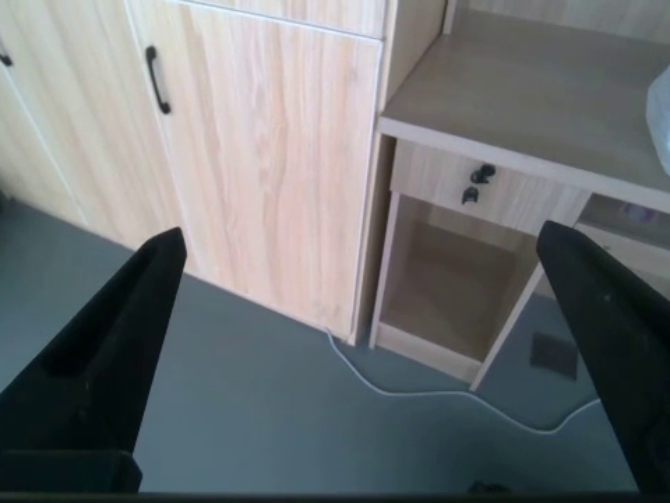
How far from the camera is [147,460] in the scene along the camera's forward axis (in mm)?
975

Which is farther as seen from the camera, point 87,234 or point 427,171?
point 87,234

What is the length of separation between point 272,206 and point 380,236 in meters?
0.23

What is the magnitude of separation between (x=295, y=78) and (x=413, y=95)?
19.2cm

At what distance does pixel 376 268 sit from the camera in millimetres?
1022

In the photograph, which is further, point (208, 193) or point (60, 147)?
point (60, 147)

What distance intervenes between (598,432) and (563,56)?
833mm

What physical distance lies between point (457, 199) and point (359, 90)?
23.5cm

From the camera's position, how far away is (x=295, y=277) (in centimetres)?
104.1

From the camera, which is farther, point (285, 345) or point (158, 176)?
point (285, 345)

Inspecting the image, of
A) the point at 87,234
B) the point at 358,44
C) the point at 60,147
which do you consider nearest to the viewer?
the point at 358,44

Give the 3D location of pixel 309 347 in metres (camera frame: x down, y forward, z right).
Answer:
(0.247, 1.179, -0.069)

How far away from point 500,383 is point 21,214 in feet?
4.77

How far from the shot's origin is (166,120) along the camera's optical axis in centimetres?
87.0

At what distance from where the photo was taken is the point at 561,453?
3.455ft

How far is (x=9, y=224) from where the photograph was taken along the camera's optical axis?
1.33 m

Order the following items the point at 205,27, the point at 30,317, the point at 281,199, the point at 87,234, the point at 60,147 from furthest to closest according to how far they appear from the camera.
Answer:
the point at 87,234, the point at 30,317, the point at 60,147, the point at 281,199, the point at 205,27

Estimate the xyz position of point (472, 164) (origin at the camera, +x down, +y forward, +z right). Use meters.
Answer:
(-0.132, 0.704, 0.206)

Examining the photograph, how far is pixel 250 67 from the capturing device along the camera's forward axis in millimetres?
724

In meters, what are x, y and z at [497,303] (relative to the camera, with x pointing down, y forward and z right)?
(0.130, 1.151, 0.400)

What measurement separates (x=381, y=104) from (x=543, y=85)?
292 mm

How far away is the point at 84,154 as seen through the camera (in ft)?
3.44

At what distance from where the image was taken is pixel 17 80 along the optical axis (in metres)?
0.97
